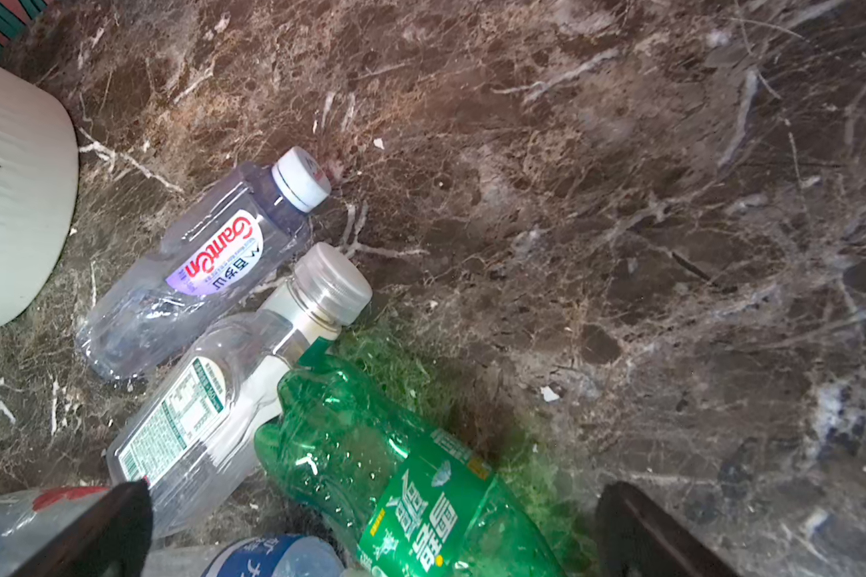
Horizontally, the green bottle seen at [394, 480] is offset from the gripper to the right.
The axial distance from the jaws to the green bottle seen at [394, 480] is 2.2 inches.
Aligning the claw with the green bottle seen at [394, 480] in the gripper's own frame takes 0.4 inches to the right and 2.6 inches down.
